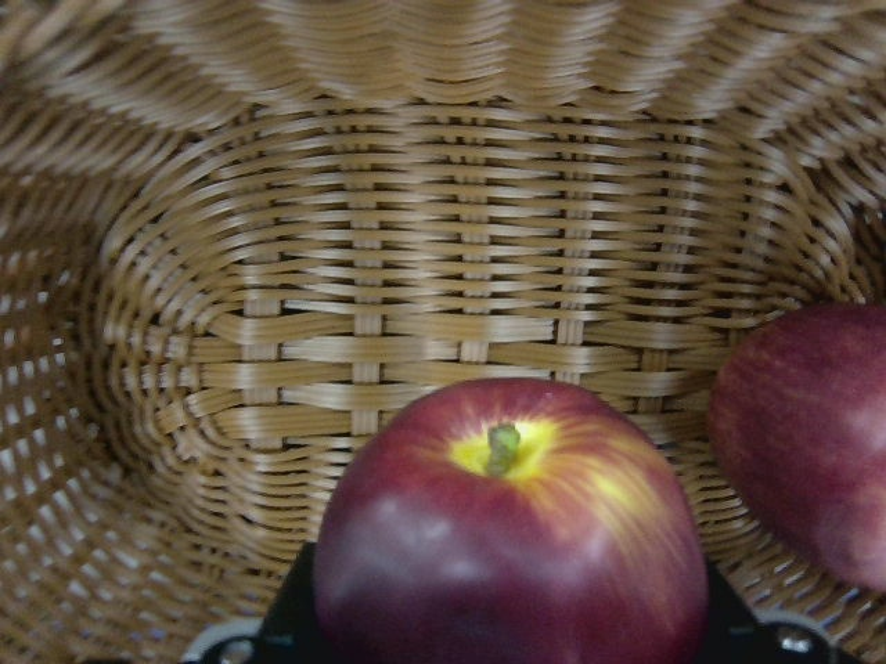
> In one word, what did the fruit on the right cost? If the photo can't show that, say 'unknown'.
Unknown
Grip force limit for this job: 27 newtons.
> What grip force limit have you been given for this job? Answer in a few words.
27 newtons
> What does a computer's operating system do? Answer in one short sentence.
It manages the computer's hardware and runs its programs.
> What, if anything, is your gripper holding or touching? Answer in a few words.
A dark red apple
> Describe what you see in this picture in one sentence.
A dark red apple with a yellow patch around its stem is at the gripper in front of a woven wicker basket, with another dark red fruit at the right edge.
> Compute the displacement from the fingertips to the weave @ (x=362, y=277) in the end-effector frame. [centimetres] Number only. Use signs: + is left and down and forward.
(+3.9, -7.1, +5.0)
